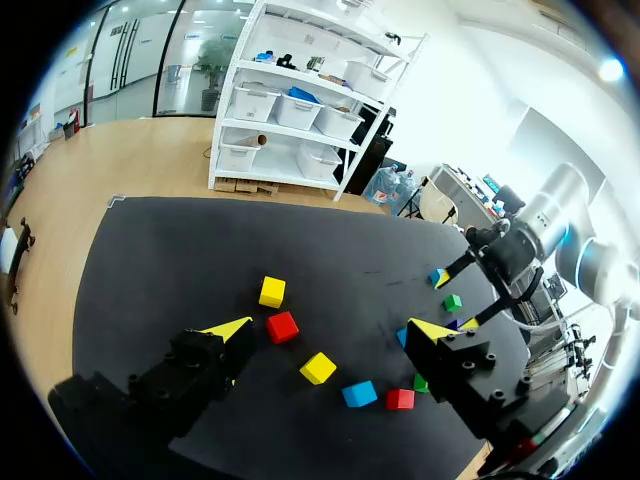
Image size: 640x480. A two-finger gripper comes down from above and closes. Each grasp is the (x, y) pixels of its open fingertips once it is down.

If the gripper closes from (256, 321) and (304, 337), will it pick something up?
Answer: Yes

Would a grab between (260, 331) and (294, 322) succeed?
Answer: Yes

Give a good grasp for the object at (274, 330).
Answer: [[254, 325], [304, 335]]

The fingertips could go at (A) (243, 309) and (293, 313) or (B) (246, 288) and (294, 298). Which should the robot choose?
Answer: B

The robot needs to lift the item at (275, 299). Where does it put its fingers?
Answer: [[253, 291], [287, 300]]

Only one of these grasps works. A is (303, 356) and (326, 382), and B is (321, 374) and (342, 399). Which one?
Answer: A

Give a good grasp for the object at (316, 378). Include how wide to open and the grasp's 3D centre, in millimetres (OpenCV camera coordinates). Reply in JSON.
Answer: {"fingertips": [[300, 355], [328, 383]], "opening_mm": 53, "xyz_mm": [-19, 163, 238]}

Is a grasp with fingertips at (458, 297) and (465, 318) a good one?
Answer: No

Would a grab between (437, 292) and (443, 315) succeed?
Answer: No

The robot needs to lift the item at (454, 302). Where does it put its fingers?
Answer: [[446, 292], [452, 319]]

